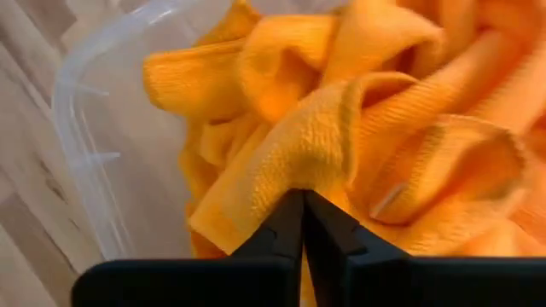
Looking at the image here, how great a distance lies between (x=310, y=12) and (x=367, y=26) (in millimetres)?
171

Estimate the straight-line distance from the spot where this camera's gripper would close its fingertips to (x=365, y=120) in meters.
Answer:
0.04

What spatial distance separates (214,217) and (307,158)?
4.9 cm

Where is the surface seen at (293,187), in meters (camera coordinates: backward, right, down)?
(-0.103, 0.006, 0.012)

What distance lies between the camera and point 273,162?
3.97 inches

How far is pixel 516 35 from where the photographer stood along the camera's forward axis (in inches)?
4.38

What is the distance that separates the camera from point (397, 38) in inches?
4.35

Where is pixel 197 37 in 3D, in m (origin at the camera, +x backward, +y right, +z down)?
(-0.276, -0.081, -0.116)

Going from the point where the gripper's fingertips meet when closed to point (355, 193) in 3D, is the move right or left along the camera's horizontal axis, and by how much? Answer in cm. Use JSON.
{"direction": "right", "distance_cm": 2.2}

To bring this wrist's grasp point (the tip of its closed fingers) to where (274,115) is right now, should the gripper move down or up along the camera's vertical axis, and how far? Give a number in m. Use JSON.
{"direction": "up", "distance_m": 0.036}

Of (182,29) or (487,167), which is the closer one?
(487,167)

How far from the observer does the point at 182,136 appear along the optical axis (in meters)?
0.28

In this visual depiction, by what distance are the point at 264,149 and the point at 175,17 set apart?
243 millimetres

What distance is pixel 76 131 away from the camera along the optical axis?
298 mm

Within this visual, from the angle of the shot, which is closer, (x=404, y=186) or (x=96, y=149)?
(x=404, y=186)

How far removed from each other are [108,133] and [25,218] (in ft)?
0.47

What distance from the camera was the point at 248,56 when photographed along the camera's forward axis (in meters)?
0.12

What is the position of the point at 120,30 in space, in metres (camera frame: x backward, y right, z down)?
(-0.288, -0.165, -0.130)

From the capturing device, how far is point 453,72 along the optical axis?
11.0cm

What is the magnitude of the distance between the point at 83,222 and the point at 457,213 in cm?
34.5

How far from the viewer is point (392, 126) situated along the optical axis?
0.11 metres

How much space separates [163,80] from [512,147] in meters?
0.14

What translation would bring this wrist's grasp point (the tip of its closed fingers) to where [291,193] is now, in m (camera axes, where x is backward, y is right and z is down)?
(0.008, -0.006, -0.004)

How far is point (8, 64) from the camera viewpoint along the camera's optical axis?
0.31 m
